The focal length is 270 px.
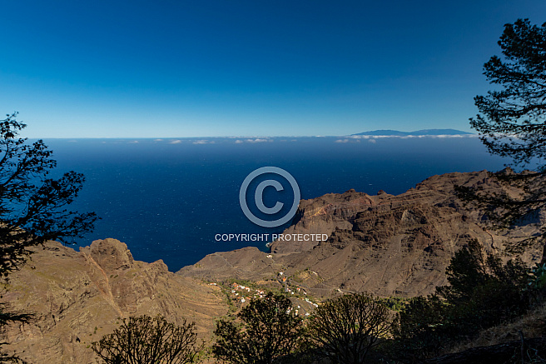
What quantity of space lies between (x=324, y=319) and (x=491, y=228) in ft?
30.1

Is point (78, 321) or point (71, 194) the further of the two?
point (78, 321)

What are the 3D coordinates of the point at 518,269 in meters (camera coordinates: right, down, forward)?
(18.41, 6.69, 20.13)

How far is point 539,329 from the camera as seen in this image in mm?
7207

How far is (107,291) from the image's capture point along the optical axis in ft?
117

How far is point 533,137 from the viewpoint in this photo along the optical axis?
28.8 ft

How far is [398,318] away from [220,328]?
1343 cm

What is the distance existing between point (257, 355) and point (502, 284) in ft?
47.6

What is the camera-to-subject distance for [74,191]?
21.2 feet

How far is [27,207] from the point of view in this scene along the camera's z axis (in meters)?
6.21

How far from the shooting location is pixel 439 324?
14.8 meters

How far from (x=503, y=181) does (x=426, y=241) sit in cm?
7492

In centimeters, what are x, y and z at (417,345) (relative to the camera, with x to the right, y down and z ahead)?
(698, 796, 1262)

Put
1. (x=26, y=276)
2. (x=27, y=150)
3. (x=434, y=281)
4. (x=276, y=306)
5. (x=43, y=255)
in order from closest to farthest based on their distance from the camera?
(x=27, y=150) < (x=276, y=306) < (x=26, y=276) < (x=43, y=255) < (x=434, y=281)

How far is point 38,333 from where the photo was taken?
1016 inches

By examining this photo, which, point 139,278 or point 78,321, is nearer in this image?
point 78,321

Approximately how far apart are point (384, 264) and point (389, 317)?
3880cm

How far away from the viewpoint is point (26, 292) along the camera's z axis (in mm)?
26402

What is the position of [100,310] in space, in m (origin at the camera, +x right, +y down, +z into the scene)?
(-21.20, 15.88, 32.19)

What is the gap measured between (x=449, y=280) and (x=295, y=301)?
38450mm

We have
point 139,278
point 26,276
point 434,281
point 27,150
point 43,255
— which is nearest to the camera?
point 27,150

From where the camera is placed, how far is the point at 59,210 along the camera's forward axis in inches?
258

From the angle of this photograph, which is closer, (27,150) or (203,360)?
(27,150)
